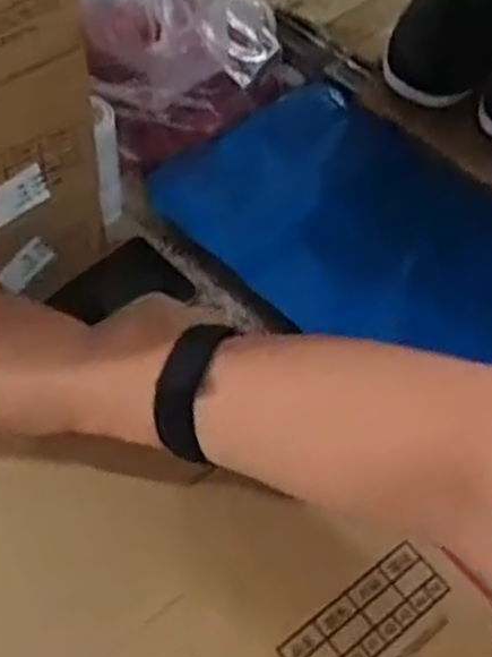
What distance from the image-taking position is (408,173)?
76.8cm

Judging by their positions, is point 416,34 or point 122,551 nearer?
point 122,551

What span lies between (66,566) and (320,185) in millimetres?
448

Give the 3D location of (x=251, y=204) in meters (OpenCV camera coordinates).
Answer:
(0.005, -0.114, 0.778)

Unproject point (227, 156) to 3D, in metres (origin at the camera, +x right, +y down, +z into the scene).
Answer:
(-0.017, -0.162, 0.805)

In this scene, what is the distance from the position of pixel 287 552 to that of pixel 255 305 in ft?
0.832

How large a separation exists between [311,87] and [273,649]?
1.913ft

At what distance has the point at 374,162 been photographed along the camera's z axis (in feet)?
2.575

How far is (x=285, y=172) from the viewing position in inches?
31.10

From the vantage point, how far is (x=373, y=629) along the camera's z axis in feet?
1.486

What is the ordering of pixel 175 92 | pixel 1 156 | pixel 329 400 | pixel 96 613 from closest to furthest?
pixel 329 400 → pixel 96 613 → pixel 1 156 → pixel 175 92

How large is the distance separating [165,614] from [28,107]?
0.980 feet

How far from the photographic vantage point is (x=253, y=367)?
1.257 feet

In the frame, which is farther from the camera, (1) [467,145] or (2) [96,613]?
(1) [467,145]

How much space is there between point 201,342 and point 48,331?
0.306 feet

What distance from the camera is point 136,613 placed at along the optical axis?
0.444 m

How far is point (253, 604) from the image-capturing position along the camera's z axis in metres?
0.449

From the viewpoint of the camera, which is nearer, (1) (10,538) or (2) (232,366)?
(2) (232,366)

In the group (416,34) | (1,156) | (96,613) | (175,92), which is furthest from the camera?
(416,34)

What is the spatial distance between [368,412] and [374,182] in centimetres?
45.9

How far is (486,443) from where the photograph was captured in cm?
31.5

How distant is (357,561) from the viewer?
47.0 cm

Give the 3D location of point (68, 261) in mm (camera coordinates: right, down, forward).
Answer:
(-133, -50, 637)
